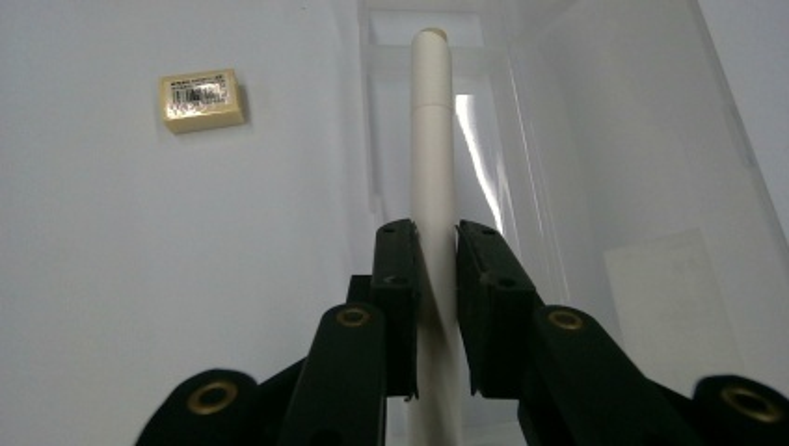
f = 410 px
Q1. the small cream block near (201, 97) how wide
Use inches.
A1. About 1.3 in

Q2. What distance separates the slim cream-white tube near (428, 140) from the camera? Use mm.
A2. About 106 mm

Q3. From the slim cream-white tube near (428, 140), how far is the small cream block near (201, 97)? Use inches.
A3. About 4.8 in

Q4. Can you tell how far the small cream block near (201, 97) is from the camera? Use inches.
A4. About 7.0 in

